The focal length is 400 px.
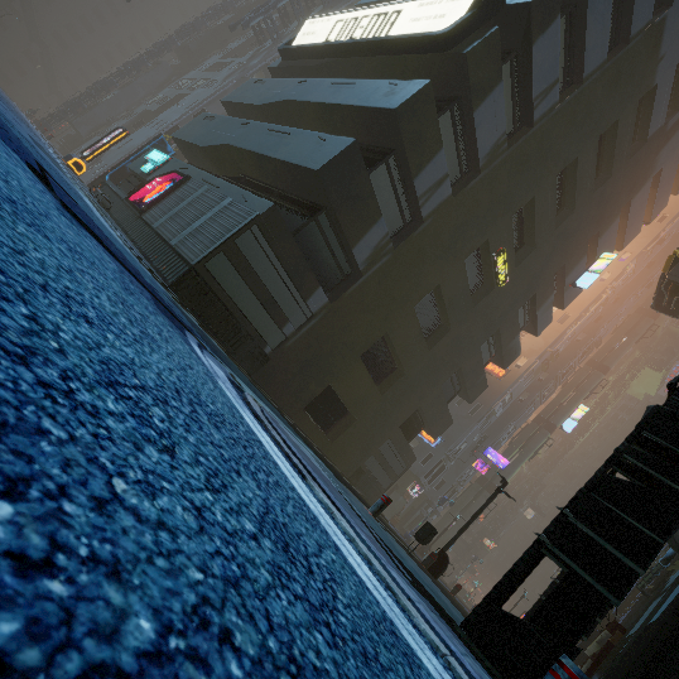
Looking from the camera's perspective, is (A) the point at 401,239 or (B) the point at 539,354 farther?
(B) the point at 539,354

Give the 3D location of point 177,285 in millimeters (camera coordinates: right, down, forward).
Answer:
(-4079, -1350, 10125)

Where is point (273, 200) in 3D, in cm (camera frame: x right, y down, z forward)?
(-228, -480, 1396)

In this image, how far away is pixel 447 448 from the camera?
109 feet

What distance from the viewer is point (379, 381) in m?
18.2

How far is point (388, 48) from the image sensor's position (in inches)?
565

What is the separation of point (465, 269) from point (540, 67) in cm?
732

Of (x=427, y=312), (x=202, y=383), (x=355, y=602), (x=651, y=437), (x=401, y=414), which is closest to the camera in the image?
(x=355, y=602)

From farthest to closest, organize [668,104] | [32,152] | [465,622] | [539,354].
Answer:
[539,354] > [668,104] > [32,152] > [465,622]

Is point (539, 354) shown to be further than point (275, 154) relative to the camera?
Yes

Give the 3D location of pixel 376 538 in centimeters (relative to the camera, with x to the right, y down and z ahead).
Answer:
(45, 240, 484)

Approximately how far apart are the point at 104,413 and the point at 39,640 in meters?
0.65

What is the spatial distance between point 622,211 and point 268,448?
1143 inches

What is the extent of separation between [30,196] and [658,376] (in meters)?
87.3

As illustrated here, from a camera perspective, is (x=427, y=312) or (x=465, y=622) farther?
(x=427, y=312)

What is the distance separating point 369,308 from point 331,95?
755cm

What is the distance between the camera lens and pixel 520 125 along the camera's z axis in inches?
623

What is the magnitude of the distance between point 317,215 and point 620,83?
15.6 m

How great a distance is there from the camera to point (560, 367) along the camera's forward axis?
40493 mm

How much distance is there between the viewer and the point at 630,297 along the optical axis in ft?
141

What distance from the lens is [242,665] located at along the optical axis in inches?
26.5

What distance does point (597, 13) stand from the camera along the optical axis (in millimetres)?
14830

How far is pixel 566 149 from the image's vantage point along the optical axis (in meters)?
17.5
